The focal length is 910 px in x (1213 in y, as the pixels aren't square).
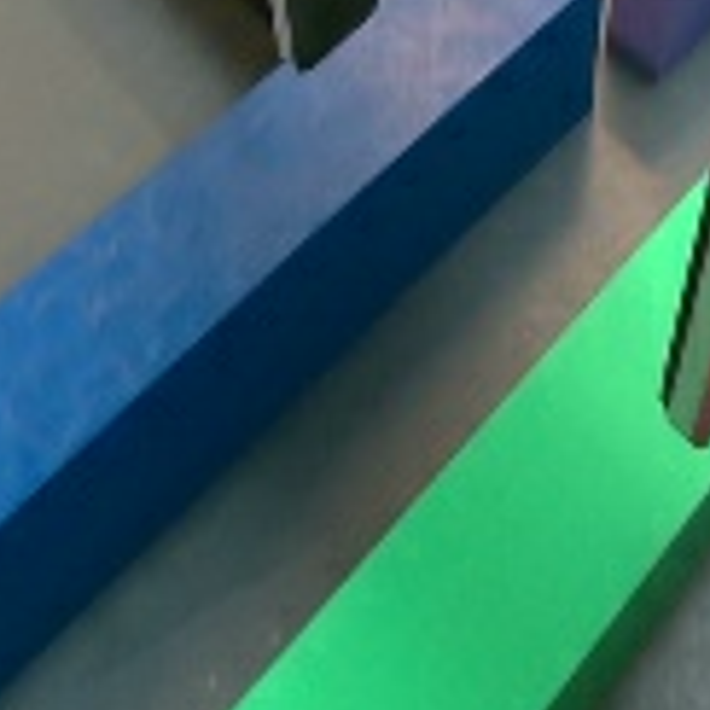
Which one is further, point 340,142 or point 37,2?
point 37,2

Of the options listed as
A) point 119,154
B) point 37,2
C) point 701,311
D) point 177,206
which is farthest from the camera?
point 37,2

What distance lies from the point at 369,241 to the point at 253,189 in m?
0.028

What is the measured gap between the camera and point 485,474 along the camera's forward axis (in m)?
0.170

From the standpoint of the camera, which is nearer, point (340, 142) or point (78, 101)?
point (340, 142)

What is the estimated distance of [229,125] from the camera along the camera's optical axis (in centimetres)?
21.7

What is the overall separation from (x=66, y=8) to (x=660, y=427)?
222mm

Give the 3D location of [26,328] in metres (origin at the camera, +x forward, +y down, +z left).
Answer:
(0.198, -0.004, 0.068)

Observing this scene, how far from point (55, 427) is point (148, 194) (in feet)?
0.153

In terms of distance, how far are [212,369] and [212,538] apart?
0.033 m

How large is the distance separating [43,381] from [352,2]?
0.085 m

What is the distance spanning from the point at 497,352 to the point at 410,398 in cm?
2.4

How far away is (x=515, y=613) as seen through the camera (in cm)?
15.7

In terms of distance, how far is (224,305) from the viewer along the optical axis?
0.638ft

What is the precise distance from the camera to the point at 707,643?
187 millimetres

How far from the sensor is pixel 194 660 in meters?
0.201

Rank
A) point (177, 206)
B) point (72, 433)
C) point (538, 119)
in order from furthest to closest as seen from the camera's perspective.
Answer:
1. point (538, 119)
2. point (177, 206)
3. point (72, 433)

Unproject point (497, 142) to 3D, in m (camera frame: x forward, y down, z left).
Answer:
(0.232, -0.041, -0.037)

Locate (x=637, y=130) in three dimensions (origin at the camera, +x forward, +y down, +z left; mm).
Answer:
(251, -48, -80)

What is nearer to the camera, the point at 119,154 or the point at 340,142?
the point at 340,142

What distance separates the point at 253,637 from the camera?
20.1 cm

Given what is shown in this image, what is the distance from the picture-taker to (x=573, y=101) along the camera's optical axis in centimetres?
24.7

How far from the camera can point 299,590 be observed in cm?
20.4
